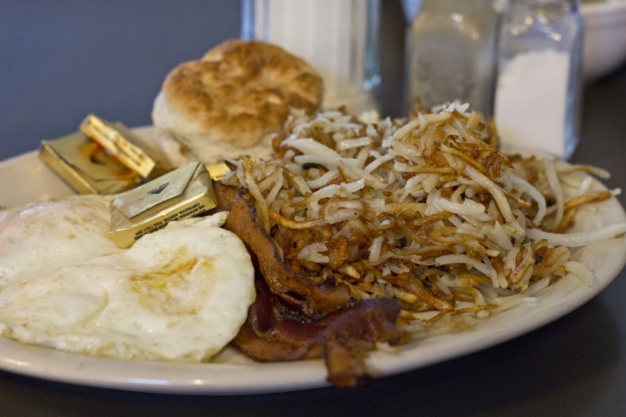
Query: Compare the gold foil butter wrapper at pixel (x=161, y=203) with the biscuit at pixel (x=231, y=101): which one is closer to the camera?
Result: gold foil butter wrapper
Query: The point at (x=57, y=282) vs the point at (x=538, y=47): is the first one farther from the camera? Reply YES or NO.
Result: NO
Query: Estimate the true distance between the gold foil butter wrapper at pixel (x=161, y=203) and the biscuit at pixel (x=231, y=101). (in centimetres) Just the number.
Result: 9
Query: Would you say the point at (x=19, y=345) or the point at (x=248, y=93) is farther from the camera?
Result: point at (x=248, y=93)
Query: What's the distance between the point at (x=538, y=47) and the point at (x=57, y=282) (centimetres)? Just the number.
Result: 26
